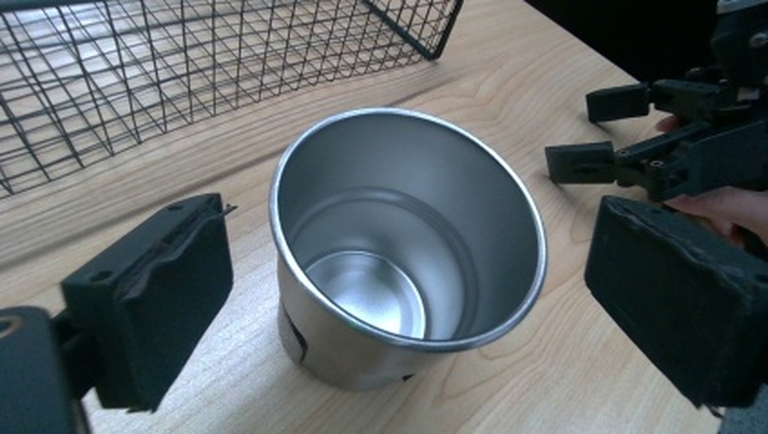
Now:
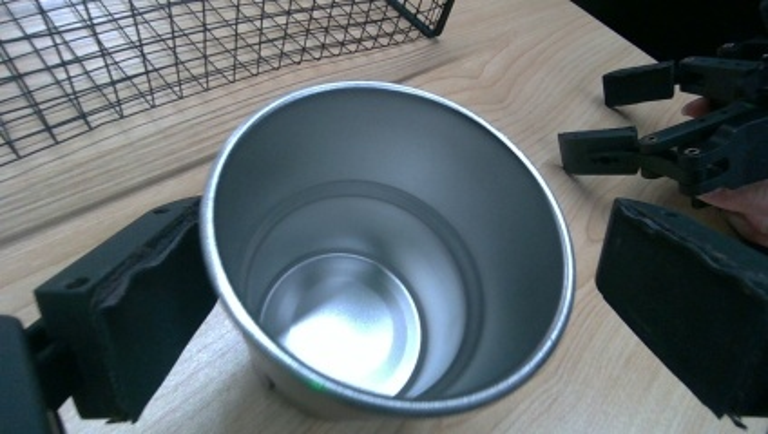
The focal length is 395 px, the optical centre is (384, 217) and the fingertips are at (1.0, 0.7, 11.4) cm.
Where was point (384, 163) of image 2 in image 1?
[396, 174]
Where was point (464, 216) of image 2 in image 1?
[462, 217]
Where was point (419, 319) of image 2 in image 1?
[422, 305]
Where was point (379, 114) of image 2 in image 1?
[393, 135]
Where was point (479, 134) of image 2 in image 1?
[474, 149]
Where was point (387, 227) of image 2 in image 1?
[396, 227]
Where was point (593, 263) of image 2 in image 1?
[577, 261]
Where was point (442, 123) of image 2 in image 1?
[445, 140]
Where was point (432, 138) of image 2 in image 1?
[435, 152]
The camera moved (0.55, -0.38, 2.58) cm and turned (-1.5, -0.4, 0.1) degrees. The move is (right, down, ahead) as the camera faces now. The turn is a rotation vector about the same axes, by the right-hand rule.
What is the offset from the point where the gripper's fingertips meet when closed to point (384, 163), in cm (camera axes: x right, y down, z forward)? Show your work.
In image 1: (396, 174)
Lens distortion: small
With the camera's turn undone = (396, 174) rotated by (1.5, 0.4, -0.1) degrees = (399, 163)
Shift in x = 399 - 384 = 15 px
Pixels from centre = 399 - 384 = 15 px
Depth = (focal length * move right - pixels from centre * move ahead) / shift = (395 * 0.55 - 15 * 2.58) / 15 = (217.25 - 38.7) / 15 = 178.55 / 15 = 11.9 cm
Right of the camera = (x - centre x) * depth / focal length = (384 - 384) * 11.9 / 395 = 0.0 cm
Down from the camera = (y - centre y) * depth / focal length = (163 - 217) * 11.9 / 395 = -1.6 cm
Offset = (right, down, depth) - fingertips = (0.0, -1.6, 11.9) - (1.0, 0.7, 11.4) = (-1.0, -2.3, 0.5) cm
Between the fingers? no
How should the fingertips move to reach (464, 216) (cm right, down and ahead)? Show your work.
In image 1: (462, 217)
Lens distortion: small
With the camera's turn undone = (462, 217) rotated by (1.5, 0.4, -0.1) degrees = (465, 207)
Shift in y = 207 - 216 = -9 px, too small to triangulate
Depth: about 12.3 cm
Right of the camera = (x - centre x) * depth / focal length = (464 - 384) * 12.3 / 395 = 2.5 cm
Down from the camera = (y - centre y) * depth / focal length = (216 - 217) * 12.3 / 395 = 0.0 cm
Offset = (right, down, depth) - fingertips = (2.5, 0.0, 12.3) - (1.0, 0.7, 11.4) = (1.5, -0.7, 0.9) cm
Between the fingers? maybe
